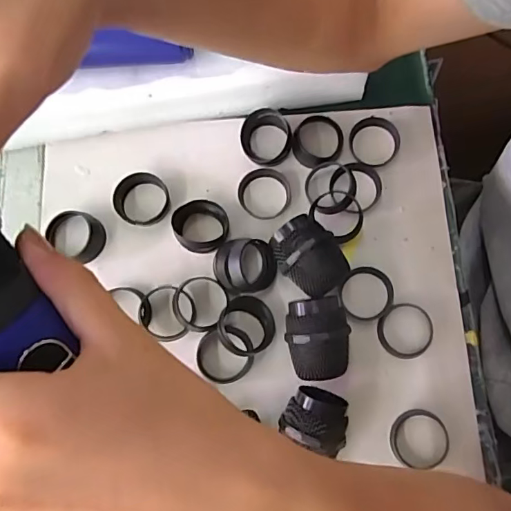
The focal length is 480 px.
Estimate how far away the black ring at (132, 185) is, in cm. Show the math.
Opposite edges: (112, 199), (170, 199)
Actual size: about 4.8 cm
Size in the image = 170 - 112 = 58 px
Distance = focal length * actual size / size in the image = 480 * 4.8 / 58 = 39.7 cm
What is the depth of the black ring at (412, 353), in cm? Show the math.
Opposite edges: (376, 331), (433, 331)
Actual size: about 4.5 cm
Size in the image = 433 - 376 = 57 px
Distance = focal length * actual size / size in the image = 480 * 4.5 / 57 = 37.9 cm
